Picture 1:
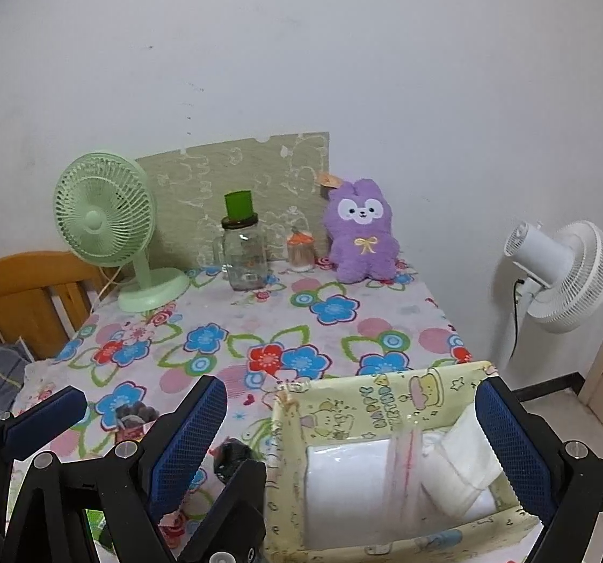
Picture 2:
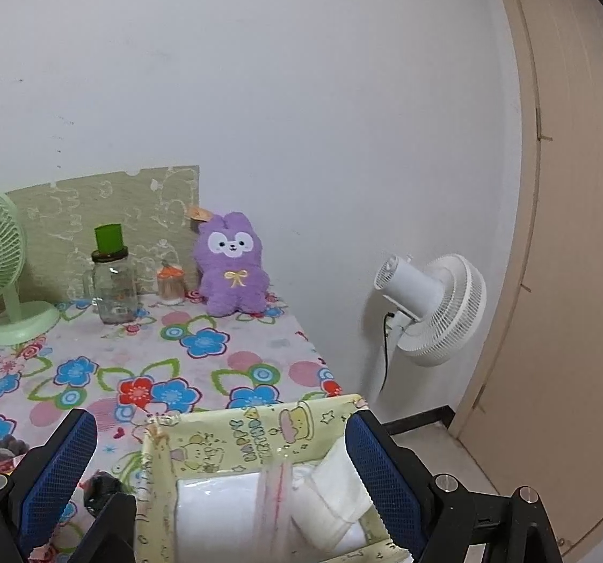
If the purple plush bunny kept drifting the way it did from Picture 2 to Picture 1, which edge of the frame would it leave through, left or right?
right
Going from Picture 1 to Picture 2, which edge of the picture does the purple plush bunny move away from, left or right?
right
